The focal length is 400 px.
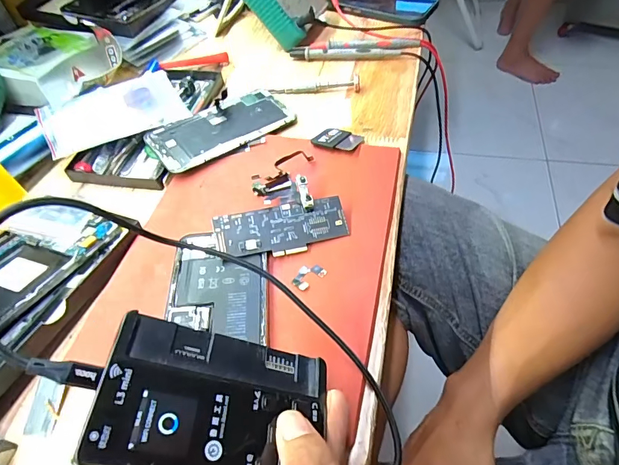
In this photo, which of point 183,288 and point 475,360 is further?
point 475,360

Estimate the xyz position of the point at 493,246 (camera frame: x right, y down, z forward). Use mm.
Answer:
(182, 14, 396)

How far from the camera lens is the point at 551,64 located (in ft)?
5.53

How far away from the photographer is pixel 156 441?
161 millimetres

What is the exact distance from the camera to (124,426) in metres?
0.16

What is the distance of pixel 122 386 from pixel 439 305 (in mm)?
302

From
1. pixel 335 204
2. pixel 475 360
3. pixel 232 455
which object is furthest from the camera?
pixel 475 360

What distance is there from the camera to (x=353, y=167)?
35.7 centimetres

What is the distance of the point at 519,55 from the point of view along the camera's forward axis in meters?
1.61

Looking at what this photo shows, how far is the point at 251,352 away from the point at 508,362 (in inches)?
9.26

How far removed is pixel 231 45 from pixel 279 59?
91 millimetres

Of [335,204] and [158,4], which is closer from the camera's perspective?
[335,204]

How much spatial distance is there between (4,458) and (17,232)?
0.17 metres

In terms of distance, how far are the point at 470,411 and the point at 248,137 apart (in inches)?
12.12

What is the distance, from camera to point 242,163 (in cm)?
36.7

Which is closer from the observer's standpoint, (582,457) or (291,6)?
(582,457)

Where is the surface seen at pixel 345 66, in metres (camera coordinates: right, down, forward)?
(0.043, -0.197, 0.477)

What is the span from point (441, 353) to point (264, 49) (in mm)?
417

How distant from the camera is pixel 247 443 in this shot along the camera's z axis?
0.18 metres

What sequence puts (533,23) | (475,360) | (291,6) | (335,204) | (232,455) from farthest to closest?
(533,23) → (291,6) → (475,360) → (335,204) → (232,455)

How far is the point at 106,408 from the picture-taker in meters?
0.16

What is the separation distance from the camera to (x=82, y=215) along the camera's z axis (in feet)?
1.09

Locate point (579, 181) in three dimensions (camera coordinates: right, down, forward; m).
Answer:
(0.928, -0.175, 1.378)
